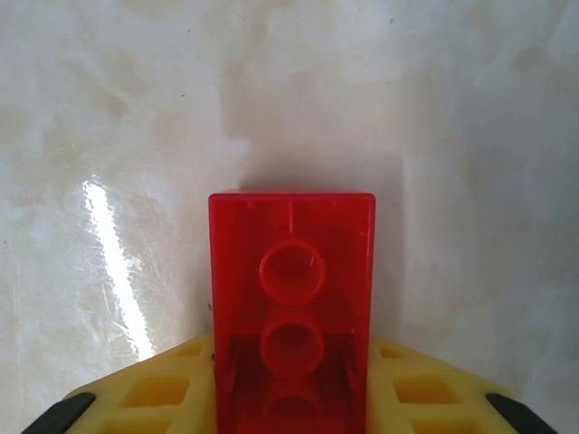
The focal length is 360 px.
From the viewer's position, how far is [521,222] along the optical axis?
93 millimetres

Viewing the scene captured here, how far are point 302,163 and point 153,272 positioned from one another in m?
0.048

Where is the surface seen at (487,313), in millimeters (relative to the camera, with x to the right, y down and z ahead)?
(54, 25, 96)

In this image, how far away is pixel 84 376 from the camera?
9.6cm

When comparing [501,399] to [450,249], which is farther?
[450,249]

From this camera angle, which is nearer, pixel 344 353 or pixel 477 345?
pixel 344 353

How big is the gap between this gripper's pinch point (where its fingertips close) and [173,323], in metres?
0.033

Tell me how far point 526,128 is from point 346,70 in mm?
48

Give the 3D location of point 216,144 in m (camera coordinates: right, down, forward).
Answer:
(-0.018, -0.019, 0.089)

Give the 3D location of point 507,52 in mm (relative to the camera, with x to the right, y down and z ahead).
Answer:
(54, -42, 87)

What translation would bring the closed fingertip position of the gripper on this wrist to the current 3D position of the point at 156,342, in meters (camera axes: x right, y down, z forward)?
(-0.037, -0.003, 0.002)

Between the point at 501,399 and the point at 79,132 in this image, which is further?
the point at 79,132

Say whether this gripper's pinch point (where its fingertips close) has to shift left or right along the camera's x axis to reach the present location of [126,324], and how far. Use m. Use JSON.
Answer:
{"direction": "left", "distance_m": 0.044}

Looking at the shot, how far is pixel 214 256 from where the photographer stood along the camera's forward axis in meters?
0.073

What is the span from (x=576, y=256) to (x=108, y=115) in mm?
127

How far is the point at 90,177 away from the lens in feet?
0.292

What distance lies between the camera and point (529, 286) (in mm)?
95

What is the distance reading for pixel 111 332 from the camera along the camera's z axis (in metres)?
0.095

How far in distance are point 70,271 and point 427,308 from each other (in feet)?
0.312

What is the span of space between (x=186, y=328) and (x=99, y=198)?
0.134 ft

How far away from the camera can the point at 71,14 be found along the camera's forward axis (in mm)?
84

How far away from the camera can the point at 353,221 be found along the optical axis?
72mm

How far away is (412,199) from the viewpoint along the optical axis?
0.300 feet

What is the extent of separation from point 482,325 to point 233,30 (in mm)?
100
